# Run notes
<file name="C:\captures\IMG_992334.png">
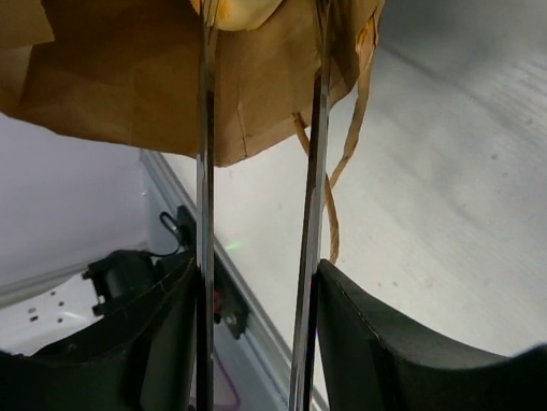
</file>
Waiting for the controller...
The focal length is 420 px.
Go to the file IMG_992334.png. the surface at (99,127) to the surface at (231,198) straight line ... 27.4 cm
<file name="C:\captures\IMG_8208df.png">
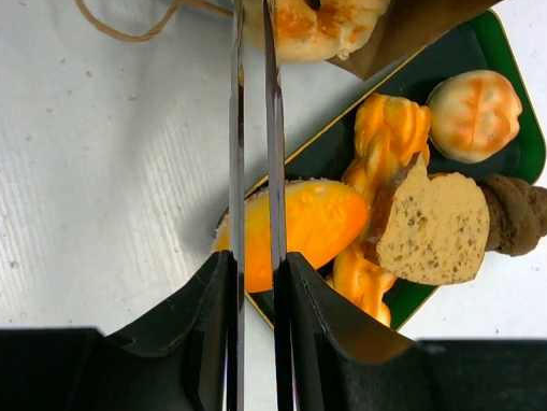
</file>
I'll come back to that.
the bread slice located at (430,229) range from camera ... 30.9 cm
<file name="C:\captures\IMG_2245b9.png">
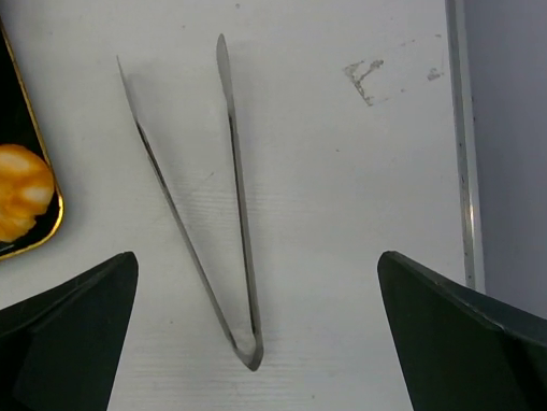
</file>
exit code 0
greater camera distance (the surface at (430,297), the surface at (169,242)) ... The surface at (169,242)
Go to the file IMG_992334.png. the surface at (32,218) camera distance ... 71.1 cm
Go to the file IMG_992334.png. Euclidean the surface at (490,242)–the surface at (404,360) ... 16.9 cm
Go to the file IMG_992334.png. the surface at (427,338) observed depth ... 8.0 cm
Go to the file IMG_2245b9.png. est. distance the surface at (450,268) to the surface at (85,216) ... 32.2 cm
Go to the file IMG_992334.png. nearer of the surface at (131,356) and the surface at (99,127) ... The surface at (131,356)
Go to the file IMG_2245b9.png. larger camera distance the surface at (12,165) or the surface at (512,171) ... The surface at (512,171)
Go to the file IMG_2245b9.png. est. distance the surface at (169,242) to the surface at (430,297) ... 27.4 cm
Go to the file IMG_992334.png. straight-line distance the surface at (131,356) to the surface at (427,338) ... 5.3 cm
